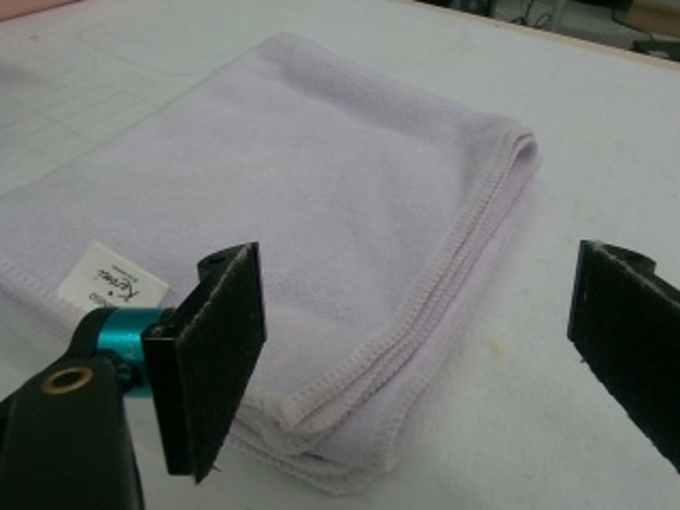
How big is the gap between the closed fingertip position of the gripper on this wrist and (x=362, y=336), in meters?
0.067

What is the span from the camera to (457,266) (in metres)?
0.195

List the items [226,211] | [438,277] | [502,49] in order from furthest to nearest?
[502,49] > [226,211] > [438,277]

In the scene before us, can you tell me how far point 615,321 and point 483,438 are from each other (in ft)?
0.264

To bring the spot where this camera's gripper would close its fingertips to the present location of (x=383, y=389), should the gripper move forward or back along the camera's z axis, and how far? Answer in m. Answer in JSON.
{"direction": "forward", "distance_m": 0.044}

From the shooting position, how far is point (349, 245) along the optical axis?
20.9 centimetres

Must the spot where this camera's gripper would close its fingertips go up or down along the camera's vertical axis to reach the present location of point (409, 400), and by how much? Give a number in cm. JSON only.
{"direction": "down", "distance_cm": 4.1}

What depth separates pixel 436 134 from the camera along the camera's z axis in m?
0.255

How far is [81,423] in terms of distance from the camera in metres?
0.058

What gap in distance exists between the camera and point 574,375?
0.529 ft

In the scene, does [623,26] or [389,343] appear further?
[623,26]

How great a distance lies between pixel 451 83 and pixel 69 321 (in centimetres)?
27.1

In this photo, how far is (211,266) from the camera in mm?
95

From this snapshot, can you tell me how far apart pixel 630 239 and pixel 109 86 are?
331 mm

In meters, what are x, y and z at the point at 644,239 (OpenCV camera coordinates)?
(0.144, -0.008, 0.209)

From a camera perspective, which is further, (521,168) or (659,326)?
(521,168)

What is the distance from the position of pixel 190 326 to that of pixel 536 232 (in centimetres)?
18.2

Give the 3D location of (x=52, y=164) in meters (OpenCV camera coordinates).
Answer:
(-0.154, -0.049, 0.257)

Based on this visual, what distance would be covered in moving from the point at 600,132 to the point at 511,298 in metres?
0.156

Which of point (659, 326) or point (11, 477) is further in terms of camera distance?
point (659, 326)

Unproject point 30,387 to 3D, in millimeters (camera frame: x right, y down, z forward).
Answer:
(-42, 18, 65)

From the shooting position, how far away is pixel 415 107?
0.262 meters

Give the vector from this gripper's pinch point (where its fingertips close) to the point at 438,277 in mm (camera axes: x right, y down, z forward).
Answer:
(25, 3, 77)

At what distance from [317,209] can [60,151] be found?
15.4 cm

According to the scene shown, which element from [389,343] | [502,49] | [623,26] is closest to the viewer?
[389,343]

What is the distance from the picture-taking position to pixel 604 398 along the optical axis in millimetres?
155

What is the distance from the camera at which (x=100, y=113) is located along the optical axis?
29.5 cm
